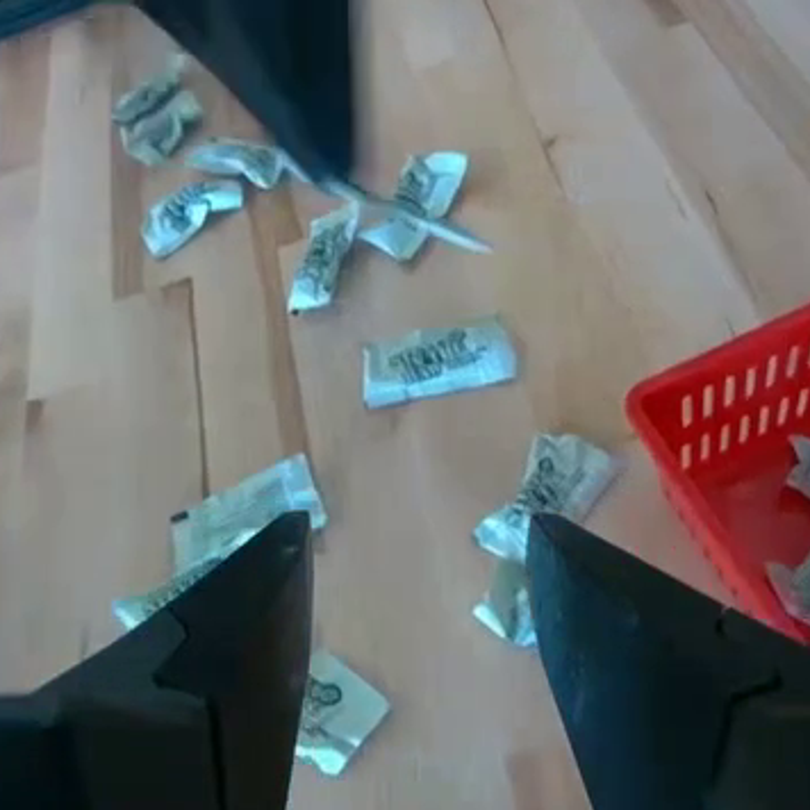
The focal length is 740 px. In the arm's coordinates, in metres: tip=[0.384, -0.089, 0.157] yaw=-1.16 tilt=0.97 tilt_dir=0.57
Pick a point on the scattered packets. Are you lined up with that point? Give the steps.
Scattered packets: at (433, 360)
Spot straight below the gripper: (496, 739)
Error right in the image: about -0.010 m
Error up in the image: about 0.138 m
Image right, in the arm's axes = (cos(yaw), sin(yaw)) = (cos(-1.16), sin(-1.16)) = (0.399, -0.917)
Image up, in the arm's axes = (-sin(yaw), cos(yaw)) = (0.917, 0.399)
Move = error right * image right + error up * image up = -0.010 * (0.399, -0.917) + 0.138 * (0.917, 0.399) = (0.123, 0.064) m
Goal = tip + move = (0.384, -0.089) + (0.123, 0.064) = (0.507, -0.025) m
Distance to move = sqrt(0.123^2 + 0.064^2) = 0.139 m
Lined up (within 0.02 m)? 0.139 >= 0.02, so no
